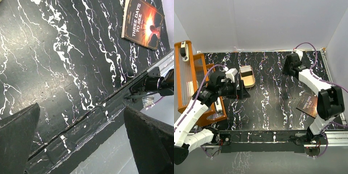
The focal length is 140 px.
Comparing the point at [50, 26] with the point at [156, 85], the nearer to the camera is the point at [50, 26].
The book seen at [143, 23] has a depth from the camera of 52.7 cm.
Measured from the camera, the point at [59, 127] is 37.6 cm away.
